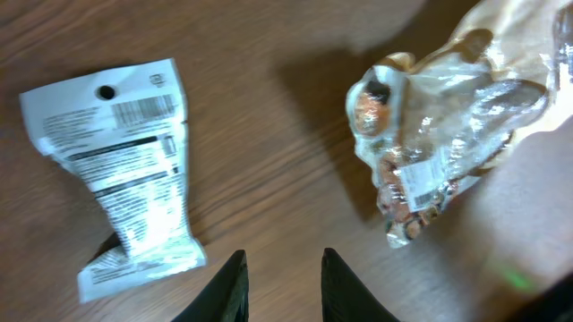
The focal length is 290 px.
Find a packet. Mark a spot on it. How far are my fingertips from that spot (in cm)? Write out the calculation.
Where the fingertips would meet: pixel (284, 264), depth ~ 9.5 cm
Packet: pixel (106, 116), depth ~ 15.9 cm
Ahead = object depth - fingertip depth = 15.9 - 9.5 = 6.4 cm
Right of the fingertips ~ -9.9 cm
Down from the fingertips ~ -5.9 cm
Distance = sqrt(ahead**2 + right**2 + down**2) = sqrt(6.4**2 + (-9.9)**2 + (-5.9)**2) = 13.2 cm
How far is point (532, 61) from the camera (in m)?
0.20
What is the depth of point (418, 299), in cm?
30.0
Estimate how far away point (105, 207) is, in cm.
16.6
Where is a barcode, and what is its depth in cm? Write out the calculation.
Pixel: (138, 112)
Edge pixels: (141, 100), (145, 122)
Size in pixels = sqrt((145 - 141)**2 + (122 - 100)**2) = 22 px
Real size ~ 1.3 cm
Depth = focal length * real size / size in pixels = 290 * 1.3 / 22 = 17.1 cm
